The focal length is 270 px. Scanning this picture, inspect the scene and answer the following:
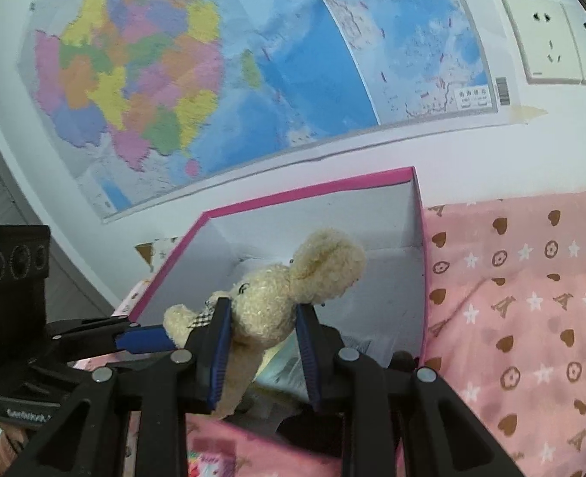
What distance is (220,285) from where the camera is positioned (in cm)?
38.6

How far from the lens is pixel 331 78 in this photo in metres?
0.224

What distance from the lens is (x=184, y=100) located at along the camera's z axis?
11.55 inches

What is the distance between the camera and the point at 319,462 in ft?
0.530

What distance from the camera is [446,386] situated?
6.2 centimetres

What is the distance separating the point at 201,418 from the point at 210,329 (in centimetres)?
22.5

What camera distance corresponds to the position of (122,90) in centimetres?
30.8

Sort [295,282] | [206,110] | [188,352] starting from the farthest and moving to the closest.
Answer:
[206,110] > [295,282] > [188,352]

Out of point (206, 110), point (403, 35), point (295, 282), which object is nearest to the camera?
point (295, 282)

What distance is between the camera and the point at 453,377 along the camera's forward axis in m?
0.171

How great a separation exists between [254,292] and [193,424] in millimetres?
236

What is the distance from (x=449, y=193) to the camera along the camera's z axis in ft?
0.842

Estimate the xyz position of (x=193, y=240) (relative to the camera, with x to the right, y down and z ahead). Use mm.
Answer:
(-137, 3, 349)

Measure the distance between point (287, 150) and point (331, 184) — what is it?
0.072 metres

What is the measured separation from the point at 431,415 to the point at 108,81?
517 mm

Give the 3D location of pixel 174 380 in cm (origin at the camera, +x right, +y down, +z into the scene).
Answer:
(-3.3, 4.1, 6.3)

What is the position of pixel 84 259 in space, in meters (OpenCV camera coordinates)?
(-1.106, 0.112, 1.096)

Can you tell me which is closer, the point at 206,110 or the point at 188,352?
the point at 188,352

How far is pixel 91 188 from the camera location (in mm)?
552

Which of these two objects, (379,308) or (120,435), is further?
(379,308)

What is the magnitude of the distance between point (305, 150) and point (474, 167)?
19.3 centimetres

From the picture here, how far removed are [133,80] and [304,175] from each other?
0.967 ft

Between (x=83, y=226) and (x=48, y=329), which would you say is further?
(x=83, y=226)
